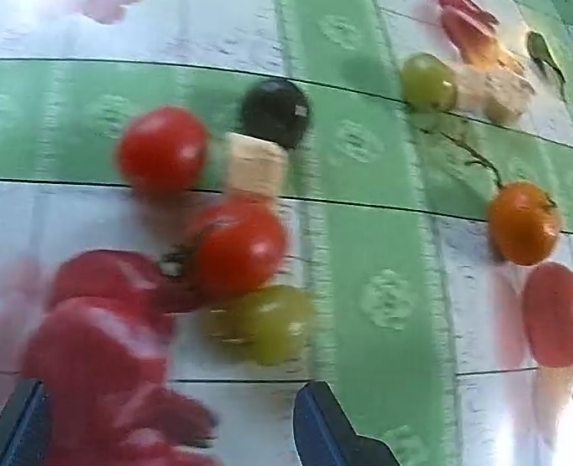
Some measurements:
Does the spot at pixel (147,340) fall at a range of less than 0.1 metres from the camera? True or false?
False.
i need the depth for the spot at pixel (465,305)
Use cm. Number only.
20.7
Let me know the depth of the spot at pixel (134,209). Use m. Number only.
0.174
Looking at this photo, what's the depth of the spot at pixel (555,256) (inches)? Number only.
9.5
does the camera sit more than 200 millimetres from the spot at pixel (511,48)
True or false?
True.
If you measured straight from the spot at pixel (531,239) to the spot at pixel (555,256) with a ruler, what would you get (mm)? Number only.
51
